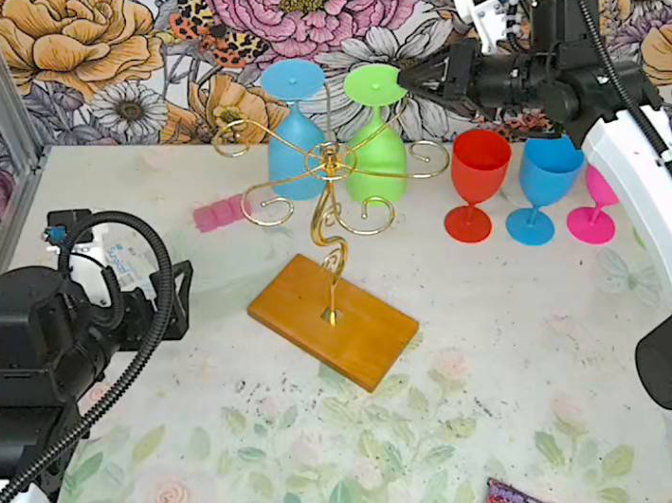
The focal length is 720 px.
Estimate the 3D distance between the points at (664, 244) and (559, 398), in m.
0.418
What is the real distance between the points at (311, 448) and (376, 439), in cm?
8.4
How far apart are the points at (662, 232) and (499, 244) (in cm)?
52.6
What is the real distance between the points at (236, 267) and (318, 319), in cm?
16.4
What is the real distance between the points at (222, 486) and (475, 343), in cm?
38.5
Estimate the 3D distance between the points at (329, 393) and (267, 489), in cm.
14.5
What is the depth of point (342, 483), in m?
0.877
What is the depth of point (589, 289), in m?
1.061
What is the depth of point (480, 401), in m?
0.952
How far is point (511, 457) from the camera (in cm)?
90.3
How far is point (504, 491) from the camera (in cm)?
85.3
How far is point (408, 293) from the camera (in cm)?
106.8
